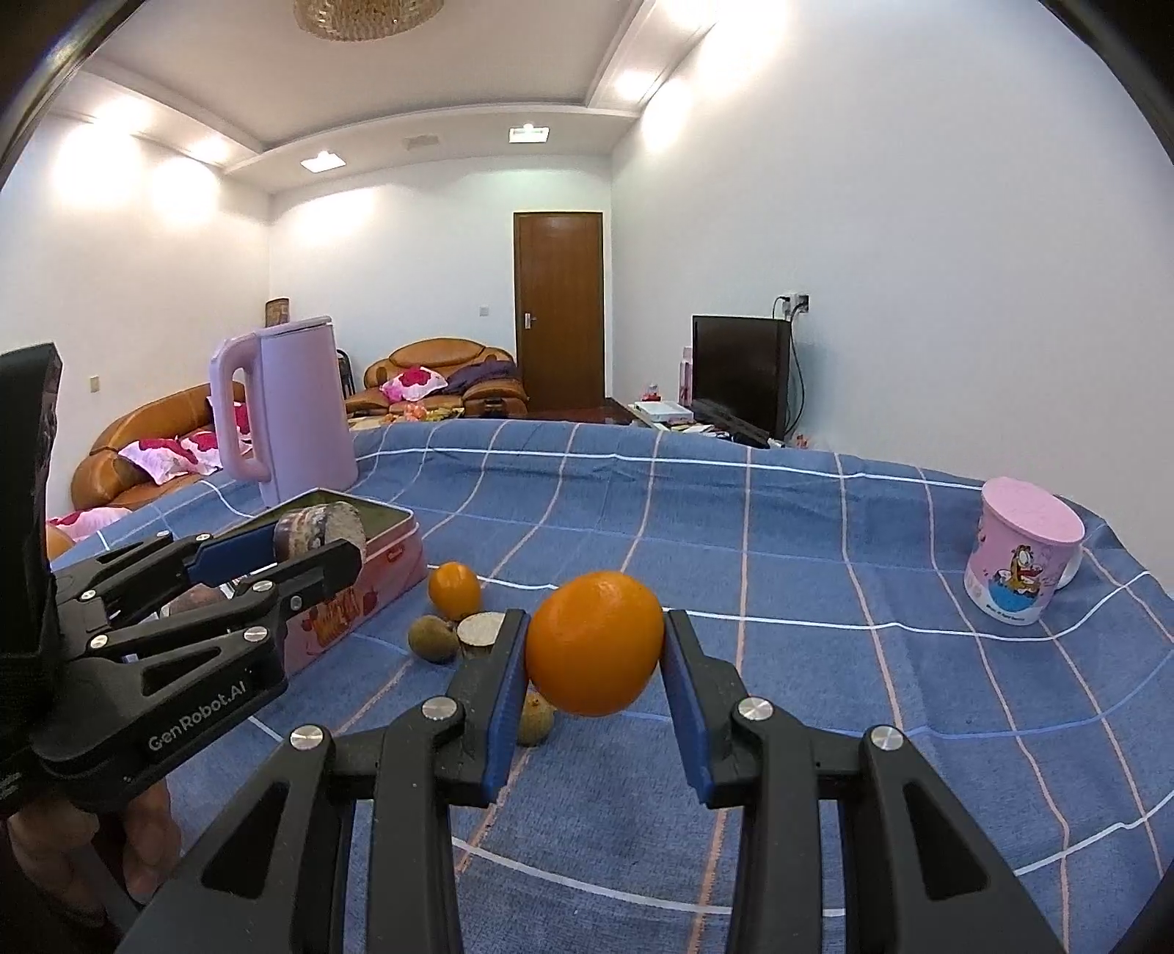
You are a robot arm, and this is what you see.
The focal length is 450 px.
Bucketing x into two bins where bin 0 is the right half, which does the part of the blue checked cloth at (817, 571) fall in, column 0 or column 1? column 0
Would the kiwi-like brown fruit at (434, 641) take up more of the picture if it were relocated to the large orange at (596, 634)'s position? yes
If a portrait-mode effect kept the foreground crisp and blurred the background, which of the kiwi-like brown fruit at (434, 641) or the large orange at (596, 634) would end up sharper? the large orange
